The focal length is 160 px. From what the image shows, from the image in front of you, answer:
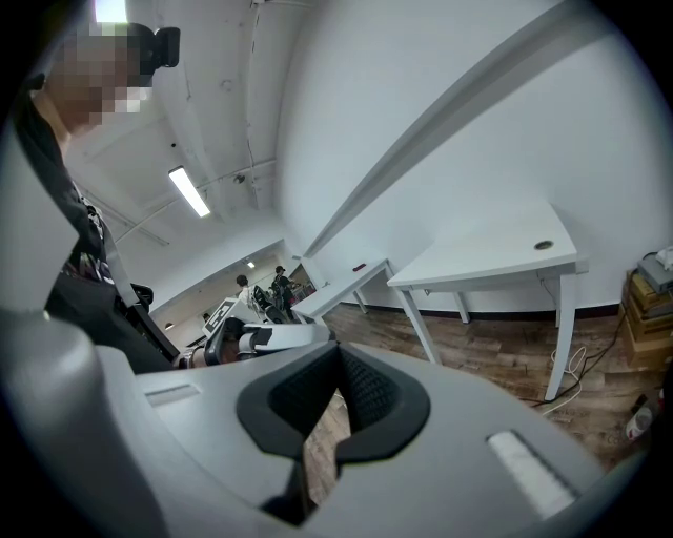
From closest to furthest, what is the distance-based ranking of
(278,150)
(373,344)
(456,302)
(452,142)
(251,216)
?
1. (452,142)
2. (456,302)
3. (373,344)
4. (278,150)
5. (251,216)

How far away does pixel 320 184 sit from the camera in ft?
5.559

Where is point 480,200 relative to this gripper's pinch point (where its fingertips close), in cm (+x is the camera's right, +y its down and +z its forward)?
(82.0, -43.1, 59.6)

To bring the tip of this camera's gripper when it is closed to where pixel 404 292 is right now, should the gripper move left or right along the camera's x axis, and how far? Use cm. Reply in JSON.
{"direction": "right", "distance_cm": 35.7}

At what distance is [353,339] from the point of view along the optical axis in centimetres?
189.9

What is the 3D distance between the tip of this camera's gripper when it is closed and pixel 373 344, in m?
1.741

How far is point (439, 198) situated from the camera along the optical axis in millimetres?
912

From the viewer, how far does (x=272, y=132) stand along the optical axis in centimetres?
179.2

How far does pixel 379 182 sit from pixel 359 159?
0.844 feet

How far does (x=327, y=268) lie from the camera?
10.322 feet

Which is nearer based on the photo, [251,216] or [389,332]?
[389,332]

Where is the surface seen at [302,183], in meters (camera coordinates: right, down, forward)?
(-0.516, -1.122, 1.997)

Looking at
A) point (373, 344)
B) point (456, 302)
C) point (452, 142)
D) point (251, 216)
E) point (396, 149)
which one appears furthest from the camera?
point (251, 216)

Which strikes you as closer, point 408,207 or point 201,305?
point 408,207

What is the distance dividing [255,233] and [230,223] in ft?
2.101

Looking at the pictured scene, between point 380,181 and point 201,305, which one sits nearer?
point 380,181

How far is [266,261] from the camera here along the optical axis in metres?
4.428

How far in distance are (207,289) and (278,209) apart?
9.657 feet

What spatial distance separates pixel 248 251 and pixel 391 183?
3.294 meters

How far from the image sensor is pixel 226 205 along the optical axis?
2.848 m

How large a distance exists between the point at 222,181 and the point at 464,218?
3336mm

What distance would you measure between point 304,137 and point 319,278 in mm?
2959

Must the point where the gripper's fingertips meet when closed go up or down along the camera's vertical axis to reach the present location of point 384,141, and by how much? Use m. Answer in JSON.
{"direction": "up", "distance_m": 0.864}

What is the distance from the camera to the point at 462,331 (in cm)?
101.5

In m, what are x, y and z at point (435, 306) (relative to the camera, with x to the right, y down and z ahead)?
(0.905, 0.390, 1.339)

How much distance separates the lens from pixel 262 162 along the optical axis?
7.284ft

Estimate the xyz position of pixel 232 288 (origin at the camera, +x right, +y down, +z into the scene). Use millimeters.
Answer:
(-3007, 656, 3927)
